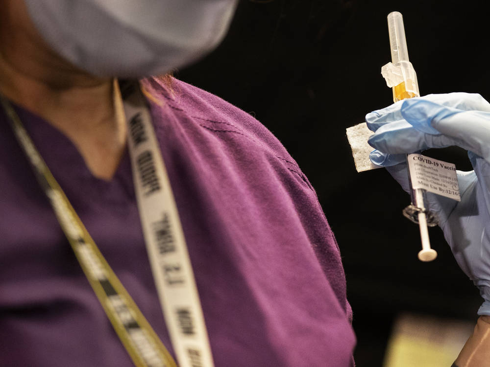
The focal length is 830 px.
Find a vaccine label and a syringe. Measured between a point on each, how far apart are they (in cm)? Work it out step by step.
Vaccine label: pixel (433, 176), depth ≈ 47.0 cm
Syringe: pixel (403, 91), depth ≈ 50.2 cm
Offset in the image plane ≈ 5.3 cm
Depth offset = 50.2 - 47.0 = 3.2 cm
Total distance = √(offset in the image plane² + depth offset²) = √(5.3² + 3.2²) = 6.2 cm
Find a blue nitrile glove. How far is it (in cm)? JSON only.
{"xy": [485, 193], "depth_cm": 48.2}
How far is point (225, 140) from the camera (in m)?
0.430
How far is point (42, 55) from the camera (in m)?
0.357
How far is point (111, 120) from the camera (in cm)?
39.4
